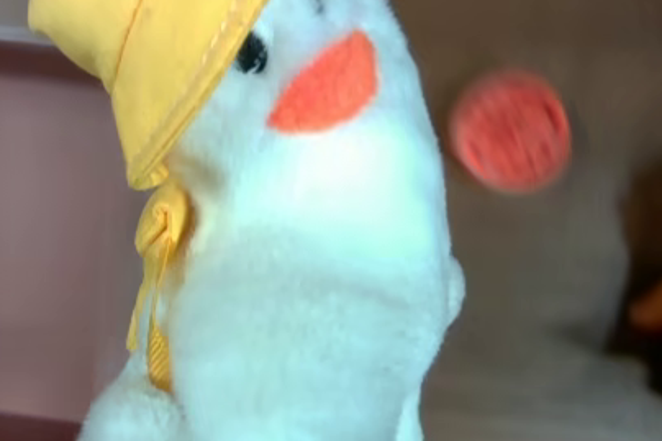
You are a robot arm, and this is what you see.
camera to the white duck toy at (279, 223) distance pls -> around 7 centimeters
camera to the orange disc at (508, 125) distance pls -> around 24 centimeters
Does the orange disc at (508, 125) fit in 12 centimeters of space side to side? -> yep
